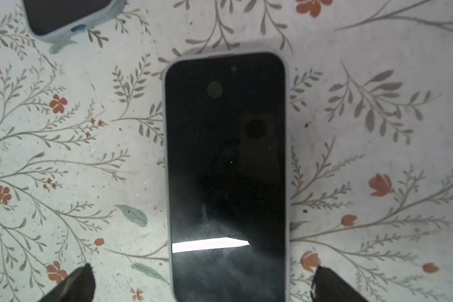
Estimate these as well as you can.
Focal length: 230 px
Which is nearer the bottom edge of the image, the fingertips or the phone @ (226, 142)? The fingertips.
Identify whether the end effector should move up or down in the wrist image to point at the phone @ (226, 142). Up.
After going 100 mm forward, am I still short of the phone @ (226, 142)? Nope.
